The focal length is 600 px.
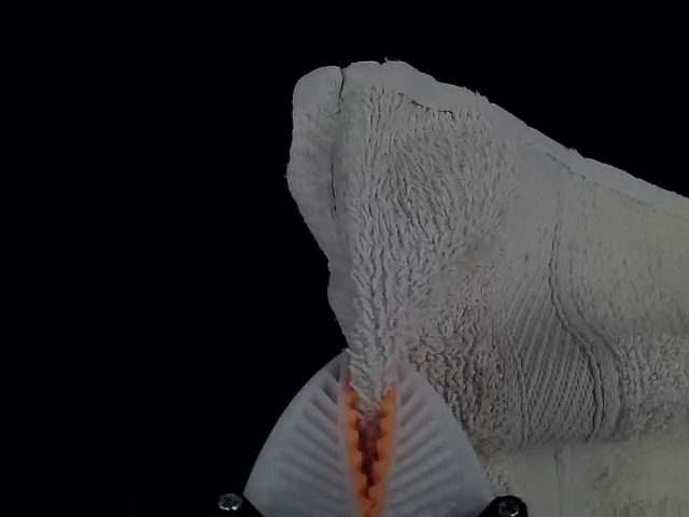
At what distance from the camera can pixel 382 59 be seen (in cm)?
25.7
